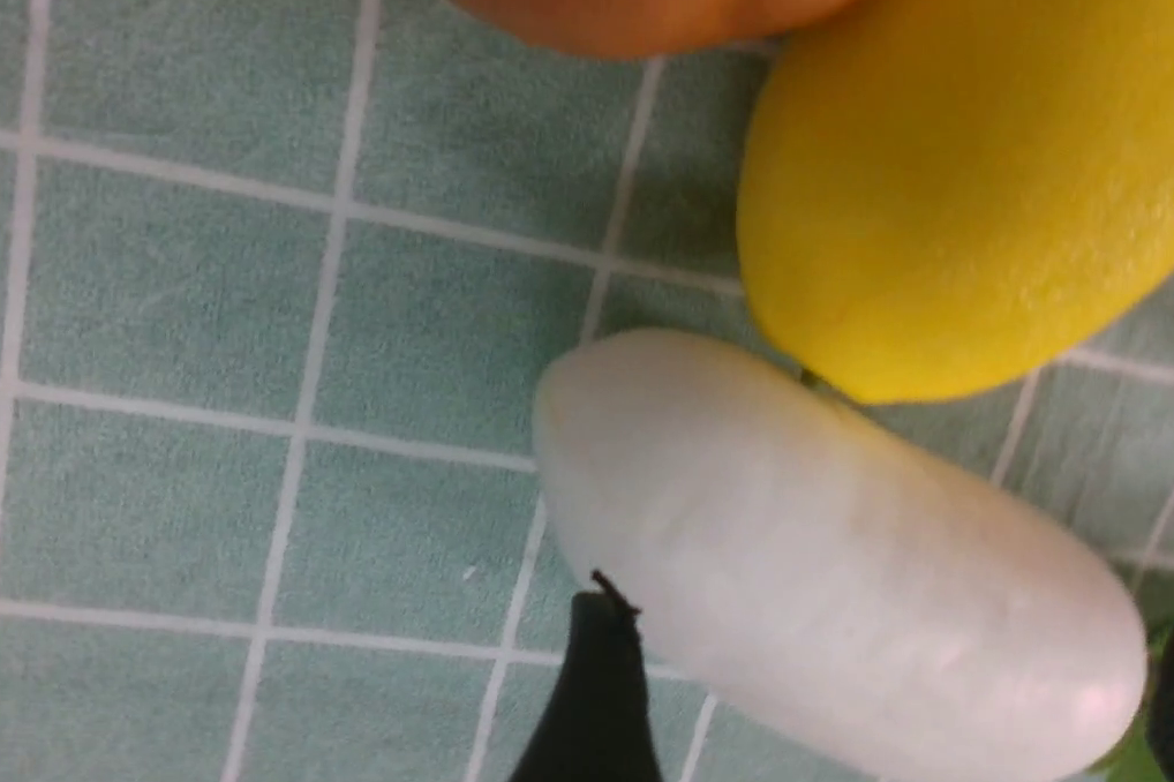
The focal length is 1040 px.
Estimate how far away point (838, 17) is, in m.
0.147
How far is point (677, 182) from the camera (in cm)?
18.6
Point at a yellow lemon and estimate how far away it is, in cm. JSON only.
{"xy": [970, 198], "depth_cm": 13.9}
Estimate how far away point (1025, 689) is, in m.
0.167
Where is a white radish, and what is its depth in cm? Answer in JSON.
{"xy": [773, 535], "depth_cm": 15.8}
